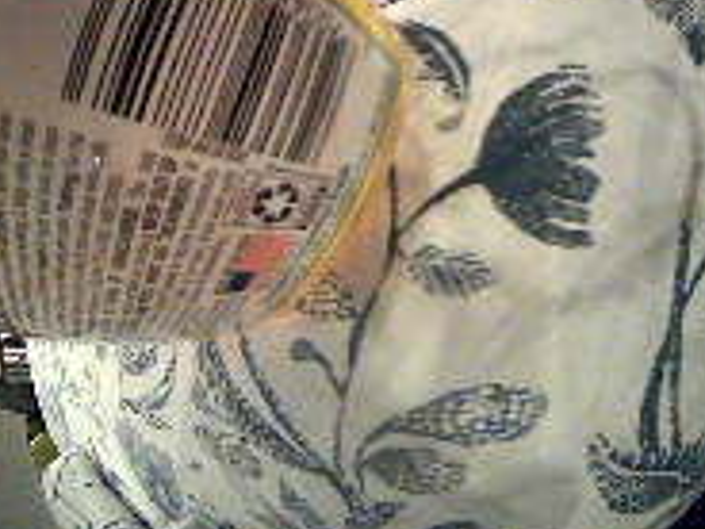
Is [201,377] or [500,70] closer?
[500,70]

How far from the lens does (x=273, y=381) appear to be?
0.090 meters

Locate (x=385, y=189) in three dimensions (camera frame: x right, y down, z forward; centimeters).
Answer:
(0.8, -1.8, 7.0)

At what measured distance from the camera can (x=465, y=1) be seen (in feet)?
0.172

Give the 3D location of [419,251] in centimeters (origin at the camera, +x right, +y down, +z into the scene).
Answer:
(1.6, -0.3, 6.9)

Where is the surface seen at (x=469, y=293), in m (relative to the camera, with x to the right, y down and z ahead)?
(0.026, 0.008, 0.065)

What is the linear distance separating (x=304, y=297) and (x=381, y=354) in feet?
0.082

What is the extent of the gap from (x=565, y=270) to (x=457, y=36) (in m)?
0.061

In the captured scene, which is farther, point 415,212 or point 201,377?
point 201,377

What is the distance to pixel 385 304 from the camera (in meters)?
0.074

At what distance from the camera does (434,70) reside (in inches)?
2.36

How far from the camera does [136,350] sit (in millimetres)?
128

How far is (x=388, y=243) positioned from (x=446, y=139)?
0.028 metres

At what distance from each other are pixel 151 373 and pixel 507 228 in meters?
0.154

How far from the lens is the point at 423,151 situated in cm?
6.5

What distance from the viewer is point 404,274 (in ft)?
0.232

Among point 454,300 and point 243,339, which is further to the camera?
point 243,339

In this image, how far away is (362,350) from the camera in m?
0.077

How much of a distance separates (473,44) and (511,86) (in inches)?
0.59

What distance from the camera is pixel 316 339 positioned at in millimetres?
82

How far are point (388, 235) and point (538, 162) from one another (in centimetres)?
3.8
